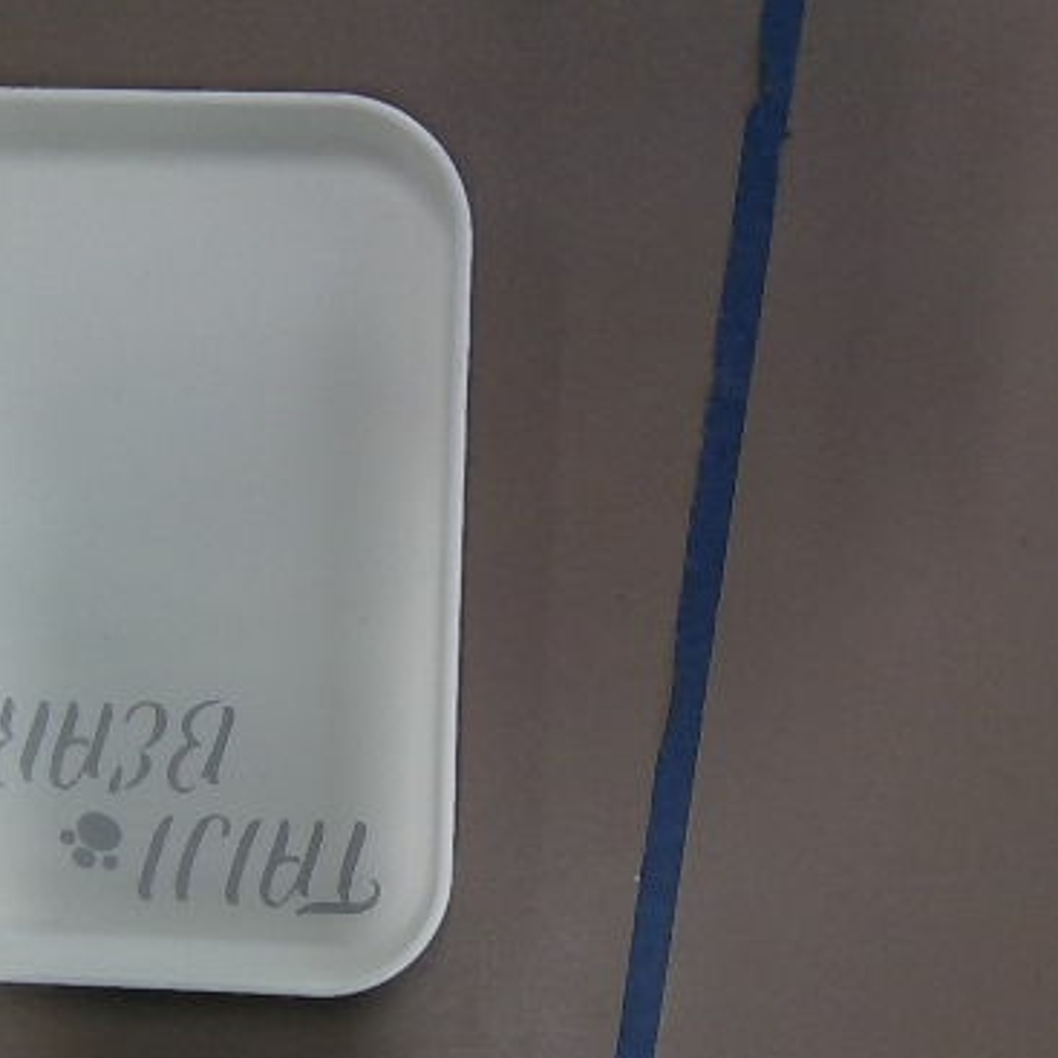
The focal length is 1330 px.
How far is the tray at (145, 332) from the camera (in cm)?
33.5
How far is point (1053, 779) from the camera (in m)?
0.340
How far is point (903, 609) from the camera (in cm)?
33.7
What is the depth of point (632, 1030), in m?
0.350
